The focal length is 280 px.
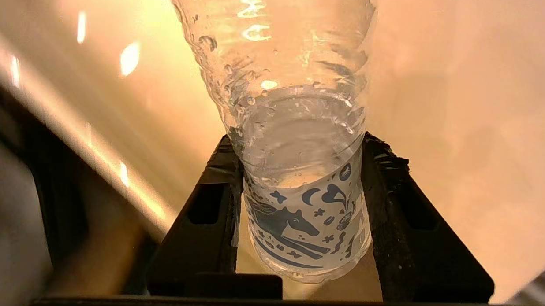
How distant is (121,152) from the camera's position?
298 mm

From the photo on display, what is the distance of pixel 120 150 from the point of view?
299mm

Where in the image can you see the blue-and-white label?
[305, 218]

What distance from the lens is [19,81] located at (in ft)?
0.832

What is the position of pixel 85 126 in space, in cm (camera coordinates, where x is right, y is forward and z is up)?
(-18.3, 27.9, 2.6)

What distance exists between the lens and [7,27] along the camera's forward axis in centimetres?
27.5

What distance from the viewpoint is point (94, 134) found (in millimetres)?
281

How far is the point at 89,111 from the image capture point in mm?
297

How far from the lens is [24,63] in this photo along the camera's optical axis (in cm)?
26.5

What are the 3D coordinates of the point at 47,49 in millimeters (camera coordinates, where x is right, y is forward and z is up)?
(-238, 300, 110)

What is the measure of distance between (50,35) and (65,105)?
97mm

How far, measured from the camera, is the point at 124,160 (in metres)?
0.290

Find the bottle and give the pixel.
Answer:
(300, 126)
